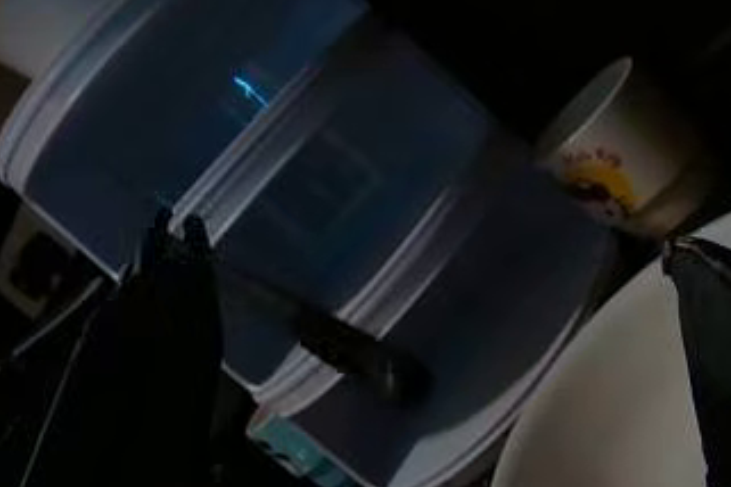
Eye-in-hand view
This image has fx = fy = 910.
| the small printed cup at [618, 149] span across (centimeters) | 10 |
